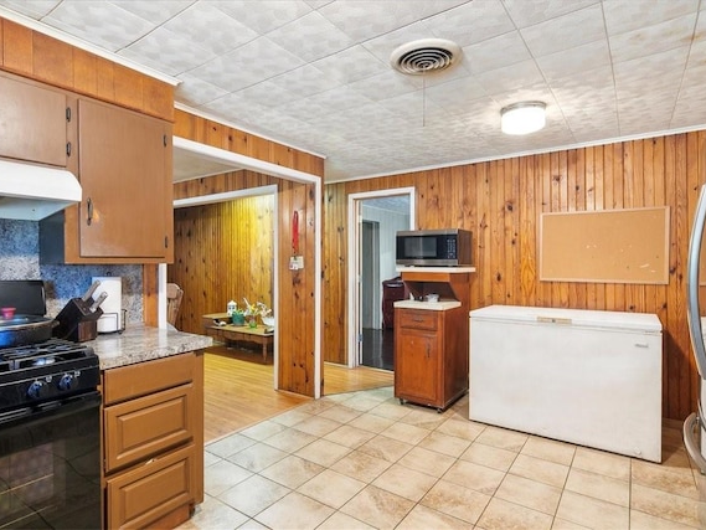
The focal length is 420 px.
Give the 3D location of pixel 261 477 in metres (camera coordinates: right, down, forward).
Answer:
(-0.55, 1.27, 2.47)

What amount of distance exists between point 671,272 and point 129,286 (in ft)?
12.5

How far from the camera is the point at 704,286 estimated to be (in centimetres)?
150

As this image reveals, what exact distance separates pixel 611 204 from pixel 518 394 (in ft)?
5.63

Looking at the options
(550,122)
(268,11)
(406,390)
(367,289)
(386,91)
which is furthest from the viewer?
(367,289)

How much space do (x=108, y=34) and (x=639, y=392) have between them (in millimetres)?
3567

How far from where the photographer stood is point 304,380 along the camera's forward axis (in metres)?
3.91

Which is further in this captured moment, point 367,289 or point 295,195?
point 367,289

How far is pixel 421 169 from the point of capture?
14.4 ft

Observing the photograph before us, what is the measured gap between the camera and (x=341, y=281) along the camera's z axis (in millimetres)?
5041

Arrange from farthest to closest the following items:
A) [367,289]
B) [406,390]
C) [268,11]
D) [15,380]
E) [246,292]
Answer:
[367,289], [246,292], [406,390], [268,11], [15,380]

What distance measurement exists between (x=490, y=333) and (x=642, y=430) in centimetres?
109

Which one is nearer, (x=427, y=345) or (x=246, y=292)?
(x=427, y=345)

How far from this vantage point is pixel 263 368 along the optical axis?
16.2ft

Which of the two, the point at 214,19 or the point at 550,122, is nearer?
the point at 214,19

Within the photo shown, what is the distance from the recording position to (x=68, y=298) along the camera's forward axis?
6.98 ft

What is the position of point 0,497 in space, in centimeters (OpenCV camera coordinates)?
(-117, 77, 135)

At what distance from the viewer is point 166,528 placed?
76.6 inches

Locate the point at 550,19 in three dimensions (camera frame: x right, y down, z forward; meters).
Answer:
(0.81, -1.01, 1.73)

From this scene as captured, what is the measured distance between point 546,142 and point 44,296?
3.62m

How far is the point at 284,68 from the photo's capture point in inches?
84.8

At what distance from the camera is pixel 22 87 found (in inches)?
66.4

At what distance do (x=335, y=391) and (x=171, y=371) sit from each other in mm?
2395
